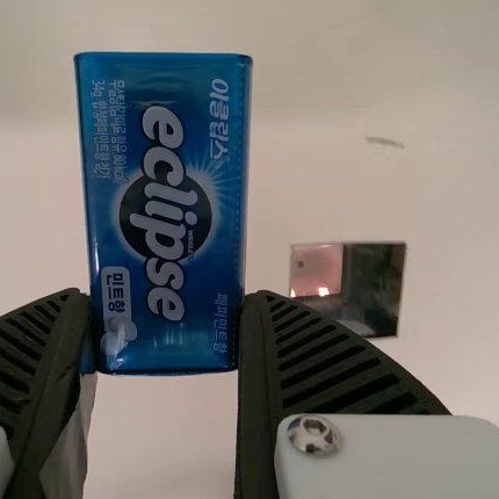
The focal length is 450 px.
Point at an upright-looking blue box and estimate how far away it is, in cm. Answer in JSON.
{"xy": [164, 115], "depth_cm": 10.2}
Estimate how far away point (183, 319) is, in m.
0.115
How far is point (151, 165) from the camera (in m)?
0.104
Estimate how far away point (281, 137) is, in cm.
23.1
